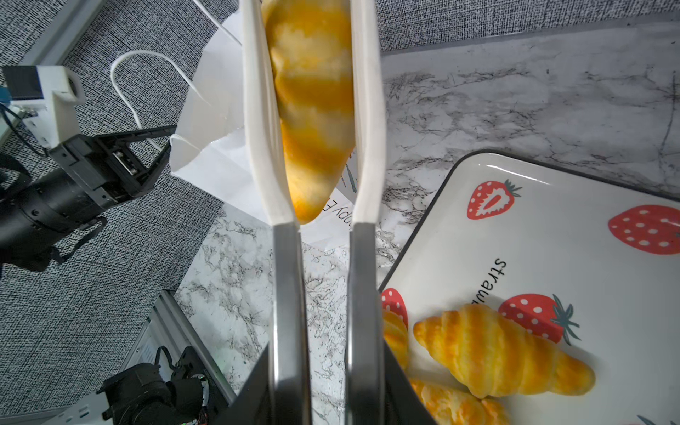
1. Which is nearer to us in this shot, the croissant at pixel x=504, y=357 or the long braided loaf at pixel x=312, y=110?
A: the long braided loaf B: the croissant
A
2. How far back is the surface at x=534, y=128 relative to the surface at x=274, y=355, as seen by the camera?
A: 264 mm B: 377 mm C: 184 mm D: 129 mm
A
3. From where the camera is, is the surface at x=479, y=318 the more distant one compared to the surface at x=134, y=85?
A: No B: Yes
A
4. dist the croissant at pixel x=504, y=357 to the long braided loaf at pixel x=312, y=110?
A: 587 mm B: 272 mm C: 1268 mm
B
